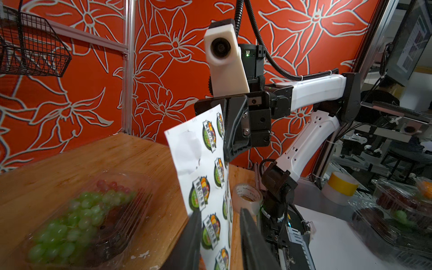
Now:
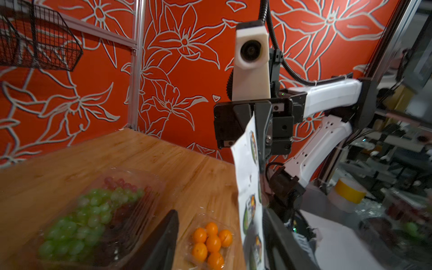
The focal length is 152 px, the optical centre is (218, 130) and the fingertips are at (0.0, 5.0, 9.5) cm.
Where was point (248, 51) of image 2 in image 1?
[218, 48]
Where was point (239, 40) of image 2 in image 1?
[208, 38]
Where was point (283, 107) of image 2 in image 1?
[261, 100]
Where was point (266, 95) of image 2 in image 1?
[245, 90]
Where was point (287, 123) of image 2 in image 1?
[264, 116]
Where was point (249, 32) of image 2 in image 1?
[217, 30]
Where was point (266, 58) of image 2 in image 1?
[235, 54]
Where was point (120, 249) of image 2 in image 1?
[111, 249]
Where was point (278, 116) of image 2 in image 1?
[256, 110]
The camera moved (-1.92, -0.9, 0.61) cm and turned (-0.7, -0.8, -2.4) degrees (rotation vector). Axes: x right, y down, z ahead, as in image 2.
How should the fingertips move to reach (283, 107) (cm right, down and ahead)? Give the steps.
Match in image 1: (261, 100)
Lens distortion: small, but non-square pixels can throw off triangulation
Estimated depth ~ 19.8 cm
Right of the camera ~ 8.5 cm
Down from the camera ~ -2.8 cm
Offset = (right, down, depth) - fingertips = (8.5, -2.8, 19.8) - (0.0, 5.0, 9.5) = (8.5, -7.8, 10.3) cm
Between the fingers? no
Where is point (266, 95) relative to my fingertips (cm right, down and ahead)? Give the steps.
Match in image 1: (245, 90)
Lens distortion: small
Without the rotation = (245, 90) rotated by (0.7, 0.8, 2.4) degrees = (249, 89)
Shift in x = 249 - 266 = -17 px
Pixels from centre = 249 - 218 = 31 px
Depth = (focal length * move right - pixels from centre * move ahead) / shift = (152 * (-1.92) - 31 * 0.61) / (-17) = (-291.84 - 18.91) / (-17) = -310.75 / (-17) = 18.3 cm
Right of the camera ~ 5.8 cm
Down from the camera ~ -3.9 cm
Offset = (right, down, depth) - fingertips = (5.8, -3.9, 18.3) - (0.0, 5.0, 9.5) = (5.8, -8.9, 8.8) cm
Between the fingers? no
